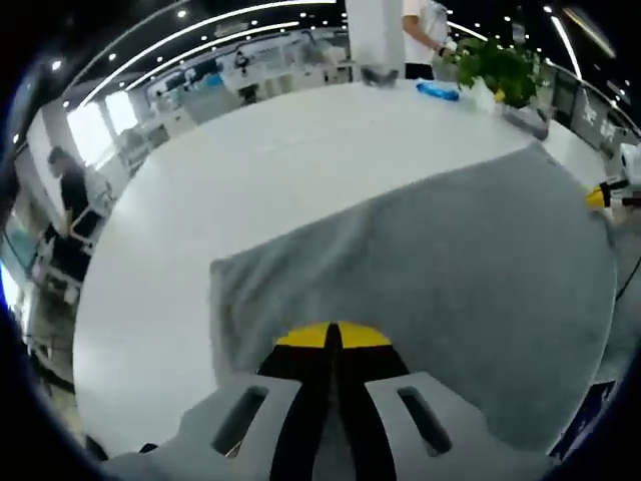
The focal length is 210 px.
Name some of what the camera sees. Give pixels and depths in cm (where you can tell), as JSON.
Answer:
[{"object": "white table", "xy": [250, 170], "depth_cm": 33.8}, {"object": "plant", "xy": [496, 65]}, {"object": "grey towel", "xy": [451, 261], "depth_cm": 17.2}, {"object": "person", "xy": [426, 25]}]

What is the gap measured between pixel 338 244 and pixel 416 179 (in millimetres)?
145

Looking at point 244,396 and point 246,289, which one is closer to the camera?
point 244,396

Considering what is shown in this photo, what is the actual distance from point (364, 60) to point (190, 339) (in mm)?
3190

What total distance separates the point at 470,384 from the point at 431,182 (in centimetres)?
23.5

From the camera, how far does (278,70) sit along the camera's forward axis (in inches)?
81.55

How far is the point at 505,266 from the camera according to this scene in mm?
155

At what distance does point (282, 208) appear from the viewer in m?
0.254

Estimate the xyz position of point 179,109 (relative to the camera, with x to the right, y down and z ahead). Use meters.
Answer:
(-1.708, -1.416, 1.680)

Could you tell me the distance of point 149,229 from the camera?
27.9 cm

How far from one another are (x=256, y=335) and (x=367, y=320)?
8.9 cm

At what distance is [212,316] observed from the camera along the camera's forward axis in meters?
0.166

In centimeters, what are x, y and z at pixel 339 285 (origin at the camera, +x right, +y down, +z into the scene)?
(0.8, 4.3, 17.4)

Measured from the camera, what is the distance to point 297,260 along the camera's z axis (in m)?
0.198

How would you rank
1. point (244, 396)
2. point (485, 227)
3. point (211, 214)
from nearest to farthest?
1. point (244, 396)
2. point (485, 227)
3. point (211, 214)

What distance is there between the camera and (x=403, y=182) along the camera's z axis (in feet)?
0.849

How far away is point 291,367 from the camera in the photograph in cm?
7.2

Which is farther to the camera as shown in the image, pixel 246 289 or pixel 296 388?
pixel 246 289
